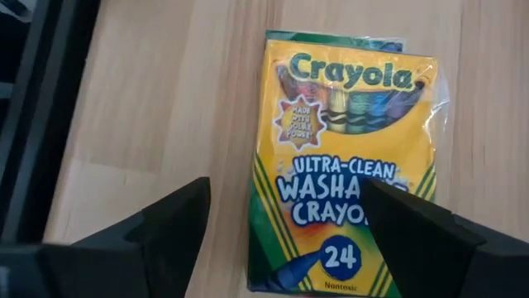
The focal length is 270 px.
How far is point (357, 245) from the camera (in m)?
0.101
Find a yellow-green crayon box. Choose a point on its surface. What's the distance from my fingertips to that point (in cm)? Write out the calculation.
Where the fingertips would meet: pixel (289, 195), depth: about 10.9 cm
Yellow-green crayon box: pixel (348, 98), depth: about 10.6 cm
Ahead = object depth - fingertip depth = 10.6 - 10.9 = -0.3 cm
Right of the fingertips: about 2.3 cm
Down from the fingertips: about -3.9 cm
Total distance = sqrt(ahead^2 + right^2 + down^2) = sqrt((-0.3)^2 + 2.3^2 + (-3.9)^2) = 4.5 cm
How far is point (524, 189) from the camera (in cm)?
13.1
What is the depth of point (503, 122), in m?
0.134
